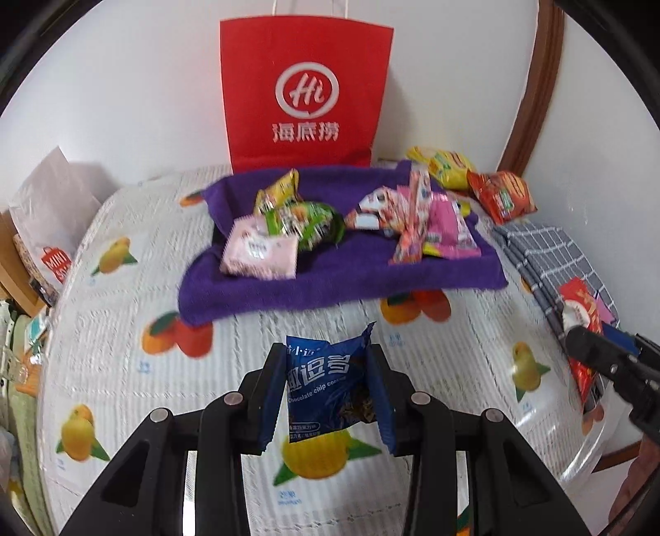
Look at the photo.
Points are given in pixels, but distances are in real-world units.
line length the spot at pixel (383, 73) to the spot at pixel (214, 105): 28.6 centimeters
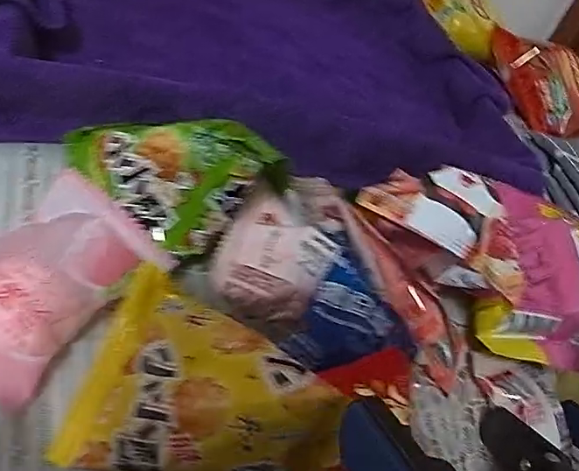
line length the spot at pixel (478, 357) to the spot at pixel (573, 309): 5.6 centimeters
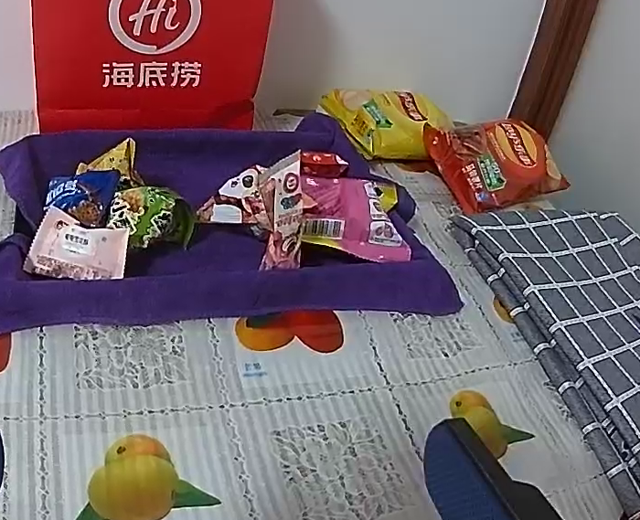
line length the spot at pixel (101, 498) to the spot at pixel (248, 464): 9.3 centimeters
